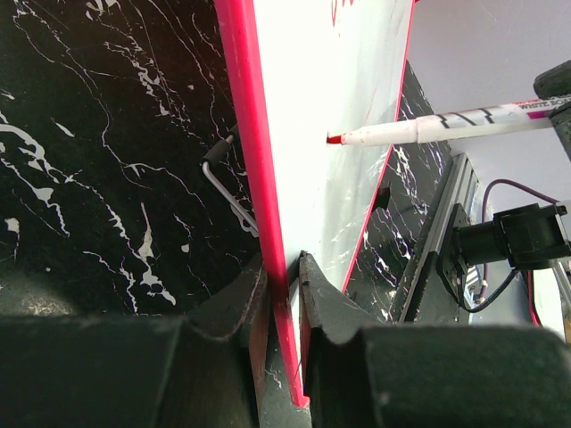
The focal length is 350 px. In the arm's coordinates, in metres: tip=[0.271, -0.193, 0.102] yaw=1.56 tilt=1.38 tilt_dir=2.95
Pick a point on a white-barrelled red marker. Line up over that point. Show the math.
White-barrelled red marker: at (446, 127)
Going straight down, the gripper lands at: (176, 295)
Offset right in the picture ≈ 0.015 m
Offset up in the picture ≈ 0.039 m
Picture right, in the arm's axes = (cos(yaw), sin(yaw)) = (cos(1.56), sin(1.56)) = (0.011, 1.000)
Picture up, in the arm's axes = (-sin(yaw), cos(yaw)) = (-1.000, 0.011)
Move = offset right × picture right + offset up × picture up = 0.015 × (0.011, 1.000) + 0.039 × (-1.000, 0.011) = (-0.039, 0.015) m
New position = tip + move = (0.271, -0.193) + (-0.039, 0.015) = (0.232, -0.178) m
Length of the move = √((-0.039)² + 0.015²) = 0.042 m
Lined up before the move (within 0.02 m)? 0.042 ≥ 0.02, so no
